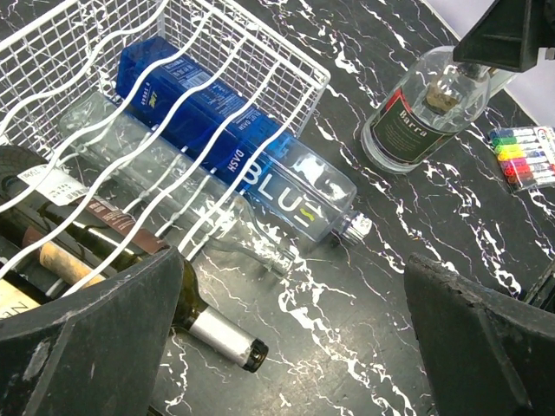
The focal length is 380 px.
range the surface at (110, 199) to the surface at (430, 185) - 404mm
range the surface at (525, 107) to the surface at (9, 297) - 787mm
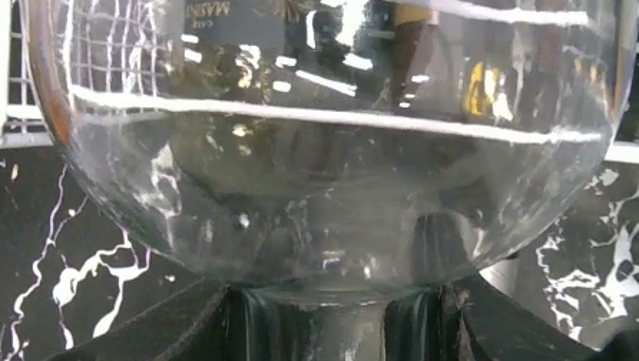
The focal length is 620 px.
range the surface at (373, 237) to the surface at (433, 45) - 30mm
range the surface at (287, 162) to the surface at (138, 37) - 29mm
